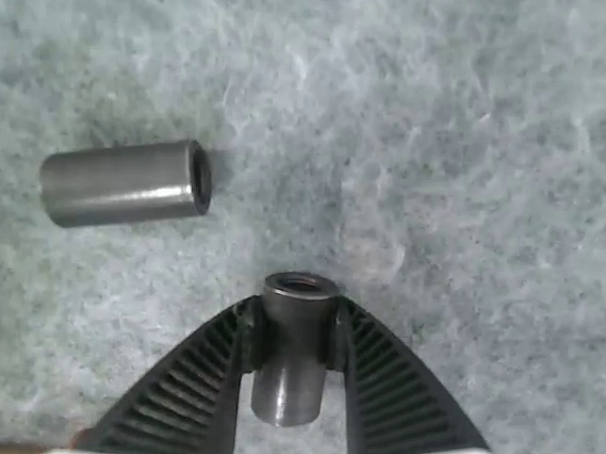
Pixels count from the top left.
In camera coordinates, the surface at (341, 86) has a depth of 11.4 cm.
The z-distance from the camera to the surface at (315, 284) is 11.9 cm.
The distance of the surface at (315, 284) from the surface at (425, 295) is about 2.9 cm.
